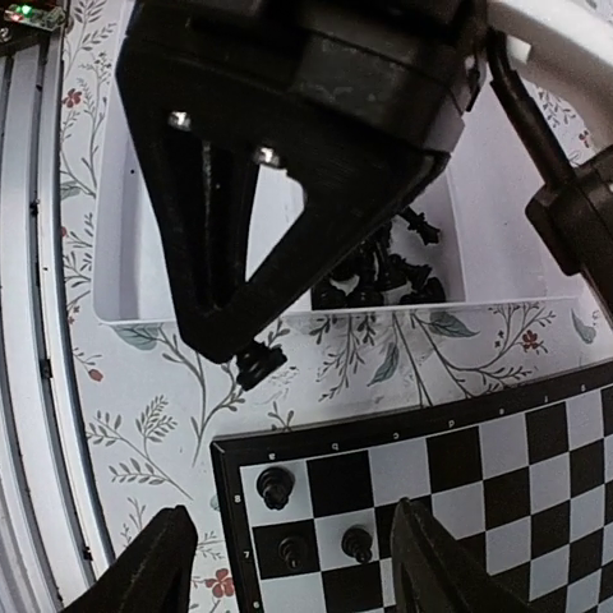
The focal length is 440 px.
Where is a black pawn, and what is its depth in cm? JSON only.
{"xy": [275, 484], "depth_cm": 19.6}
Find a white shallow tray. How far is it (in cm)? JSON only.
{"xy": [491, 258], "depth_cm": 24.4}
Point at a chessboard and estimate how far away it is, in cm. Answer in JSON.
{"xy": [528, 471], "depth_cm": 21.0}
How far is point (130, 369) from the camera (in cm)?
22.3
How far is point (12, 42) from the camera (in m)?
0.239
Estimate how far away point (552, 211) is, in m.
0.068
